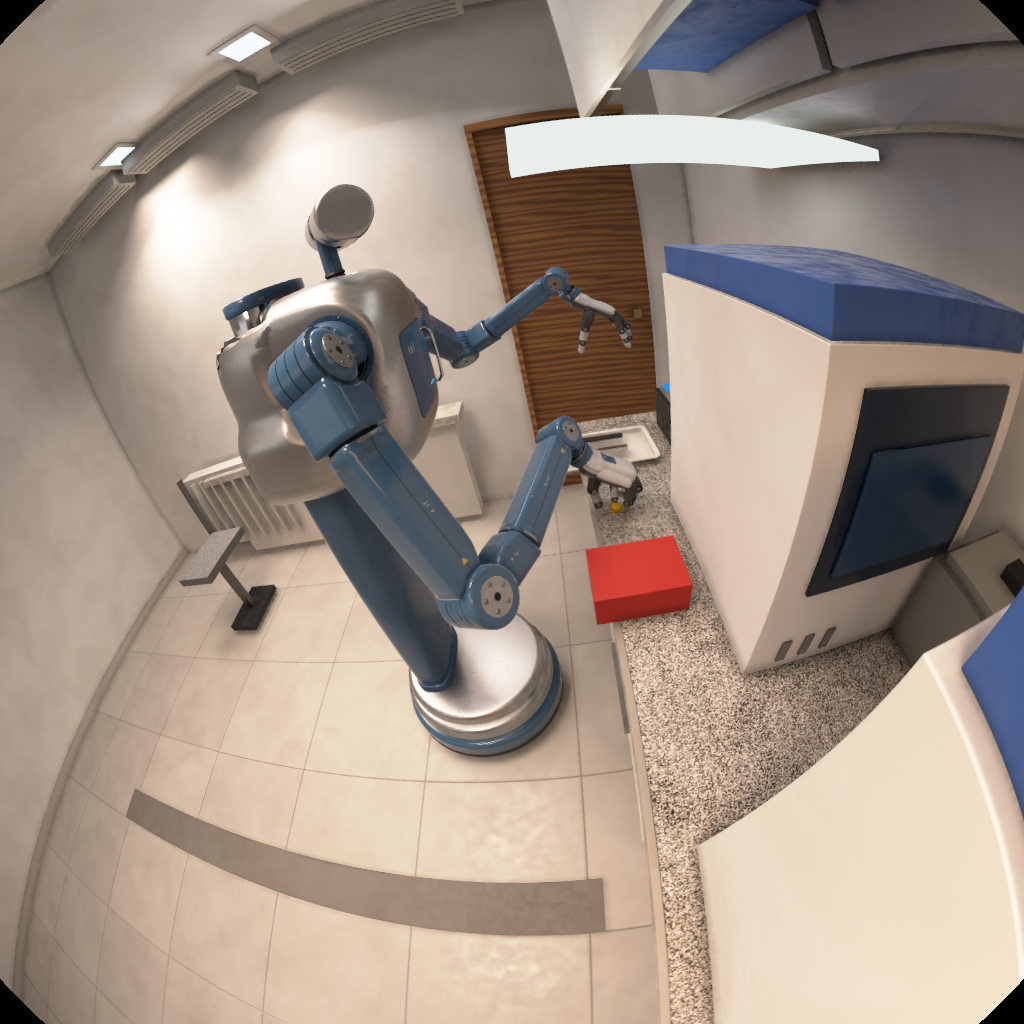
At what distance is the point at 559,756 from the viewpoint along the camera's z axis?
1.373m

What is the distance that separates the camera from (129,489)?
252.5 centimetres

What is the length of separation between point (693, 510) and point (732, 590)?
0.803 feet

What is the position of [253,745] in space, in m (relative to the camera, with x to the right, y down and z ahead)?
(-1.276, 1.152, 1.560)

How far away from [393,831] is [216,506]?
2.503m

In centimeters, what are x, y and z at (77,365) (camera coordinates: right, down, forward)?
(-353.2, -119.1, 190.9)

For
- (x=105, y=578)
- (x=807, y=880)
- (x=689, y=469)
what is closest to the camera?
(x=807, y=880)

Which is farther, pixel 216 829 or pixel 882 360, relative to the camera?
pixel 216 829

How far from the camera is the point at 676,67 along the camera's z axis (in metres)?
0.536

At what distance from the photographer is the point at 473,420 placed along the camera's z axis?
2.418m

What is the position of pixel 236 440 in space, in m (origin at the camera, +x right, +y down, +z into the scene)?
(-1.937, -0.503, 2.468)

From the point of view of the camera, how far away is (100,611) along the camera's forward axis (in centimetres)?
205.3

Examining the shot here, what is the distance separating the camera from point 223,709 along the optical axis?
174.7cm

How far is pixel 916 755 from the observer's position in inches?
3.61

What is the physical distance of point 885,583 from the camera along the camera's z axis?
513 millimetres

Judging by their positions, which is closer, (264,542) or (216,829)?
(216,829)

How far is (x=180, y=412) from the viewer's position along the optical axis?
230.5cm

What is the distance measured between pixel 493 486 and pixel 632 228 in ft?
5.792

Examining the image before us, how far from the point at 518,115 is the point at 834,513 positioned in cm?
212.8

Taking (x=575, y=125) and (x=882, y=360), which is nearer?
(x=882, y=360)

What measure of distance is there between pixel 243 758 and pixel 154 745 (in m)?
0.822

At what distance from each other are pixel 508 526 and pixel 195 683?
2480 millimetres

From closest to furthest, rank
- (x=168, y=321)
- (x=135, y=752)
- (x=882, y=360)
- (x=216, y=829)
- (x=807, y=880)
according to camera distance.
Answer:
1. (x=807, y=880)
2. (x=882, y=360)
3. (x=216, y=829)
4. (x=135, y=752)
5. (x=168, y=321)
